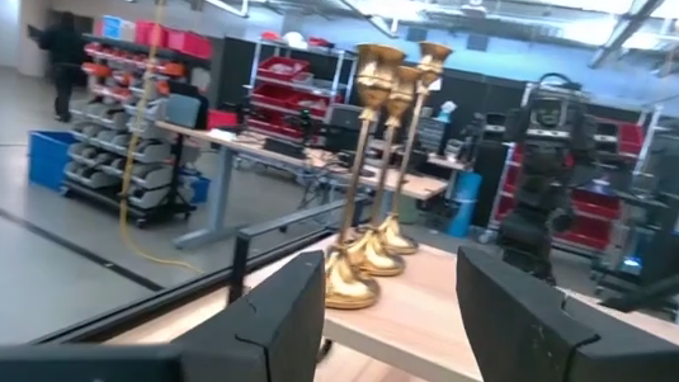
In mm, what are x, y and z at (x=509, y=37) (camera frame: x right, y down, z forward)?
(1881, -1695, 4457)

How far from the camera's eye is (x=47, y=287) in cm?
202.2

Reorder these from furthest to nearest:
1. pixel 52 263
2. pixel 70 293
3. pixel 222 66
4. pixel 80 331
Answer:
pixel 222 66 > pixel 52 263 > pixel 70 293 > pixel 80 331

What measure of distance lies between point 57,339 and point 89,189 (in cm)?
321.9

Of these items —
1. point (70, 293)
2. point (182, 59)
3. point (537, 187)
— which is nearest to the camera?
point (537, 187)

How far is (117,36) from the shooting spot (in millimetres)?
2842

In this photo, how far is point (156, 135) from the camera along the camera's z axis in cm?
292.3

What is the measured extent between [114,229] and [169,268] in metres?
0.675

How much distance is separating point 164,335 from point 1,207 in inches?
124.57

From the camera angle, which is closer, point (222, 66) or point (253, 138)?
point (253, 138)

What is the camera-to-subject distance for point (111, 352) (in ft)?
0.118

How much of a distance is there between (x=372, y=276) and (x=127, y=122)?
121.52 inches

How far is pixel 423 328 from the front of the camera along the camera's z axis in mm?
247

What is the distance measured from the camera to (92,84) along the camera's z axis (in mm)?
3134

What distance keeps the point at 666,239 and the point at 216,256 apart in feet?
11.985

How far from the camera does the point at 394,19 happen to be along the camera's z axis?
4.936m

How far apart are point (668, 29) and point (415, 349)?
4.832 m

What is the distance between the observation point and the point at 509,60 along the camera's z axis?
4.470 m

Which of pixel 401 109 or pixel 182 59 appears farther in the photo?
pixel 182 59

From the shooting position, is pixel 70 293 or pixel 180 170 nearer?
pixel 70 293

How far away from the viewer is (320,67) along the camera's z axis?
4.978 m

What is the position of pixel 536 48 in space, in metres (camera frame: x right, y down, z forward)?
(2.122, -1.531, 4.332)

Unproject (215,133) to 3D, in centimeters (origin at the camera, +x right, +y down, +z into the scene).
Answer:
(-78.3, -36.0, 263.2)
